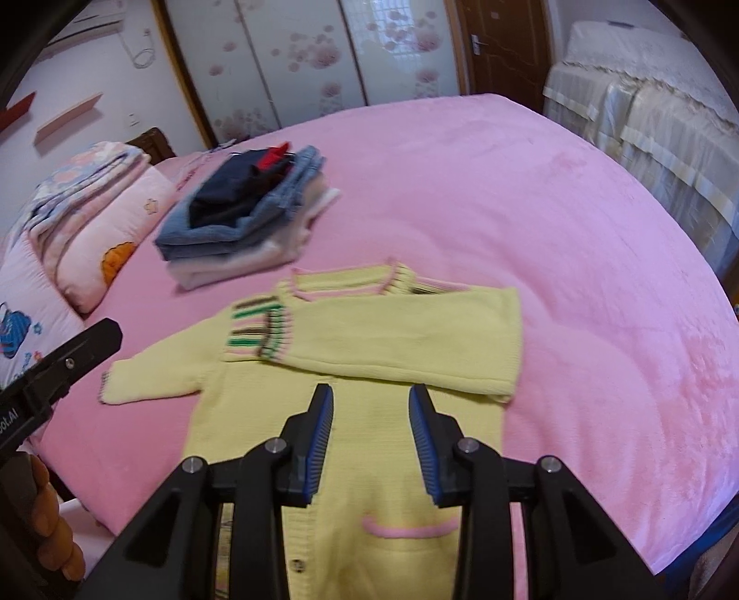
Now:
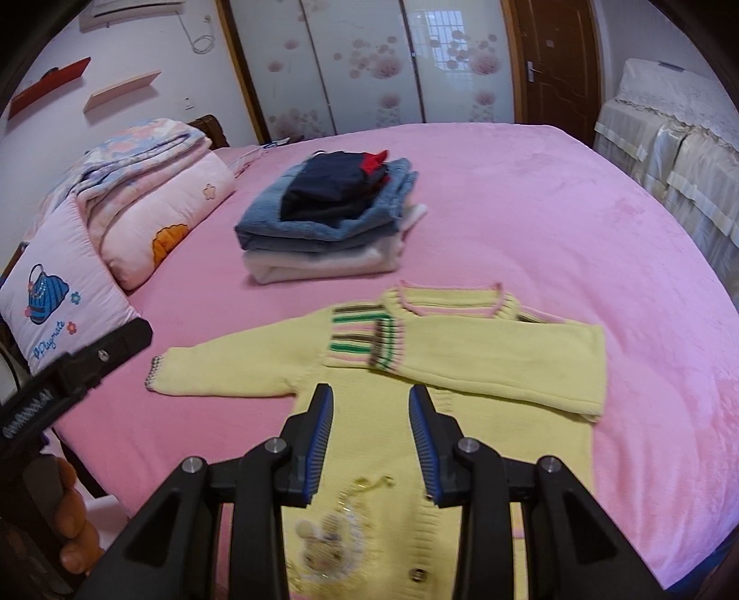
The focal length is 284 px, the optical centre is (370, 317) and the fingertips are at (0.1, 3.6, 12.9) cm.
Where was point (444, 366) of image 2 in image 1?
[327, 351]
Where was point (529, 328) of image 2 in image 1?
[423, 301]
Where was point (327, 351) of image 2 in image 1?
[225, 346]
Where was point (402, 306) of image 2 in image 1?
[293, 294]
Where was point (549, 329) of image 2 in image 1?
[448, 299]
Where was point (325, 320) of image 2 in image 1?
[227, 317]
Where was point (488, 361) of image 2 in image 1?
[371, 341]
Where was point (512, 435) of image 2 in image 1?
[396, 421]
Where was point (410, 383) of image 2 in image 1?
[297, 372]
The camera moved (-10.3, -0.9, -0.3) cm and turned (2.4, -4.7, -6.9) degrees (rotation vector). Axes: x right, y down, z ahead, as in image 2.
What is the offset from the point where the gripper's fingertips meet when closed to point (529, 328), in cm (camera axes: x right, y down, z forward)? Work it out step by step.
Match in image 1: (423, 301)
Lens distortion: too large to triangulate
Estimated depth ≈ 29.2 cm
Right of the camera ≈ 18.4 cm
Down from the camera ≈ 1.3 cm
From the fingertips = (right, down, depth) - fingertips = (18.4, 1.3, 29.2) - (0.1, 3.6, 12.9) = (18.3, -2.3, 16.3) cm
Between the fingers? no
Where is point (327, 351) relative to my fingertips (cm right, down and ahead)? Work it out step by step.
Match in image 1: (225, 346)
Lens distortion: too large to triangulate
Estimated depth ≈ 32.8 cm
Right of the camera = (x - centre x) × depth / focal length = (327 - 370) × 32.8 / 284 = -5.0 cm
Down from the camera = (y - centre y) × depth / focal length = (351 - 317) × 32.8 / 284 = 3.9 cm
From the fingertips = (right, down, depth) - fingertips = (-5.0, 3.9, 32.8) - (0.1, 3.6, 12.9) = (-5.1, 0.3, 19.9) cm
Between the fingers? no
